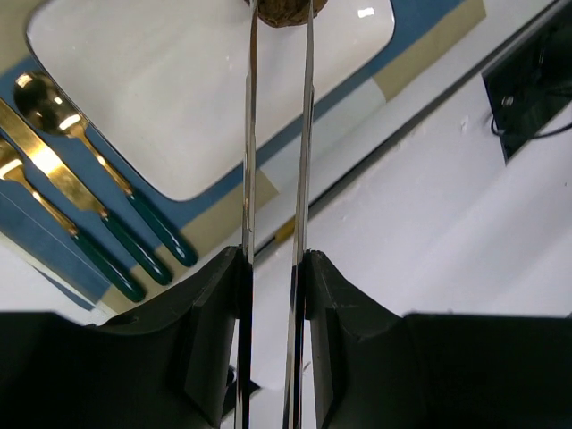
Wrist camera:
Report the depth value at the surface at 362,66. (Unit: mm) Return JSON. Answer: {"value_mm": 307}
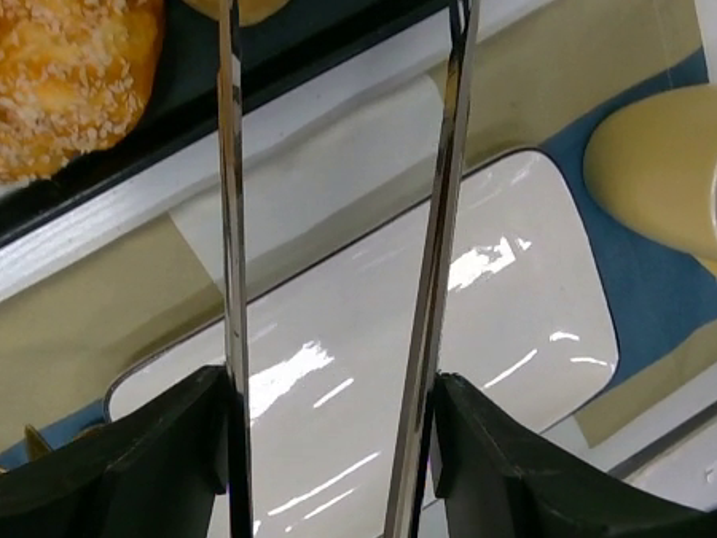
Report the depth value at the surface at 583,101. (Unit: mm) Return JSON. Answer: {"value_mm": 334}
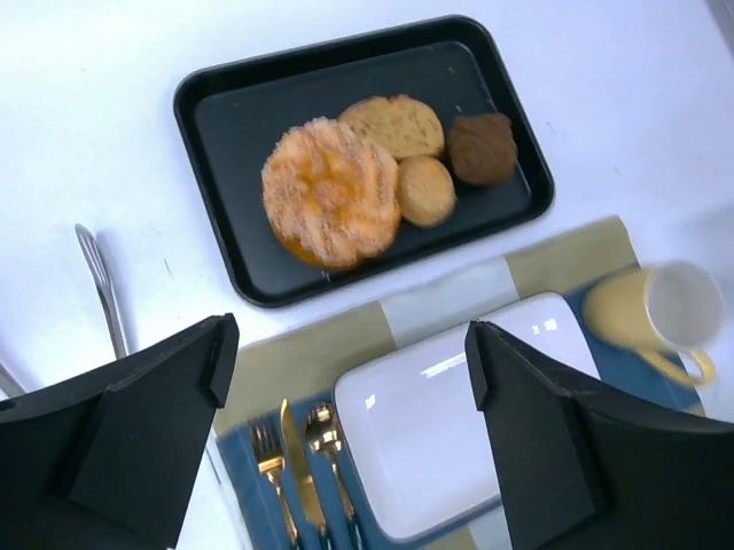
Report the depth value at the surface at 83,110. (Unit: mm) Return JSON. Answer: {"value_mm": 414}
